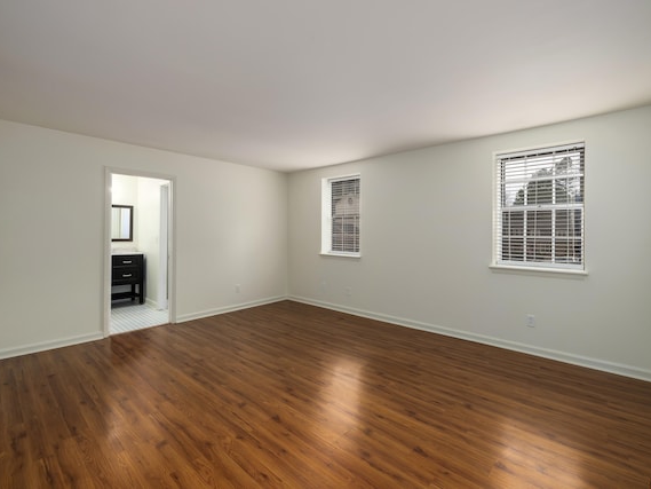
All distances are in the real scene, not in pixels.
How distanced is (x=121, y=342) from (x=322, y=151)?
3.55 meters

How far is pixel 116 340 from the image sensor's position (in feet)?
13.2

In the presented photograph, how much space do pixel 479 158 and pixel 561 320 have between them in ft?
6.52

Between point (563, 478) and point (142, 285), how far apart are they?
20.6ft

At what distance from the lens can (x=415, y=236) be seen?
4.69 meters

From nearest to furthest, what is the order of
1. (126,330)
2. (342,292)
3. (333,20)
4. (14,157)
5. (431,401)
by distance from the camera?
(333,20) → (431,401) → (14,157) → (126,330) → (342,292)

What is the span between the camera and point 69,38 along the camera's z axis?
6.49ft

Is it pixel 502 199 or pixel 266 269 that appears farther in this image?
pixel 266 269

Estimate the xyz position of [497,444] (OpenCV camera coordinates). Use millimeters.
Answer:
(1079, 1264, 2145)

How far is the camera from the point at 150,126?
359 centimetres

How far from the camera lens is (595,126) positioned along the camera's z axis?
336cm

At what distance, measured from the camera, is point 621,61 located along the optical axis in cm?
232

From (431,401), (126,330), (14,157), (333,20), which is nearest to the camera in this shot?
(333,20)

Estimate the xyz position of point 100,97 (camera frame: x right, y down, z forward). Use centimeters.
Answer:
(-196, -127, 284)

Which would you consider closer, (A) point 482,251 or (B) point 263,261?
(A) point 482,251

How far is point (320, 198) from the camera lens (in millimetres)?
5876

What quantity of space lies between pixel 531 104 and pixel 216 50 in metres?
2.71

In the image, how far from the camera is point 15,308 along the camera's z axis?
3468 millimetres

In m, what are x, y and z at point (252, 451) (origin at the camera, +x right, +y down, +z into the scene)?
(-0.45, 1.26, 2.02)

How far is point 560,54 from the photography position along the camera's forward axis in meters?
2.22

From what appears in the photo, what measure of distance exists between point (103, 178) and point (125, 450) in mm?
3332

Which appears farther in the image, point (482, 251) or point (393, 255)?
point (393, 255)

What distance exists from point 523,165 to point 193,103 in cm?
357
